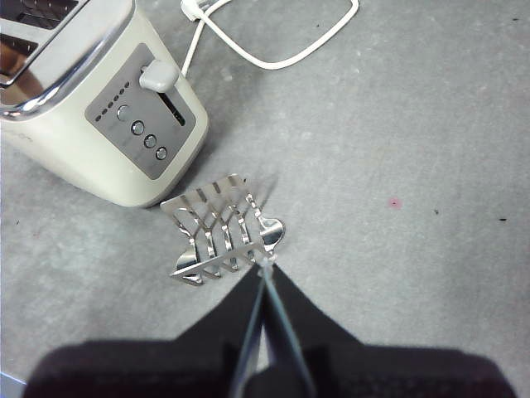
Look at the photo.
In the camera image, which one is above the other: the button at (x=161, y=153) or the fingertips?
The button at (x=161, y=153).
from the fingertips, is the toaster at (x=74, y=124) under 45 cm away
Yes.
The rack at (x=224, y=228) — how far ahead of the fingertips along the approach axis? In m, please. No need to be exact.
~0.24 m.
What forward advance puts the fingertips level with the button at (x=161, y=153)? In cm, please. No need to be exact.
~25 cm.
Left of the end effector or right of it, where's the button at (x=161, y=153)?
Left.
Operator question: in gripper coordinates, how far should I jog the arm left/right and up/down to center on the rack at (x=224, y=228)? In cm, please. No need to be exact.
Left: 5 cm / down: 10 cm.
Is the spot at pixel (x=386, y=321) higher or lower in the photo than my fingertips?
Lower.
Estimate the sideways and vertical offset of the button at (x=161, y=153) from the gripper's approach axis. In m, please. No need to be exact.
Left: 0.11 m / down: 0.02 m.
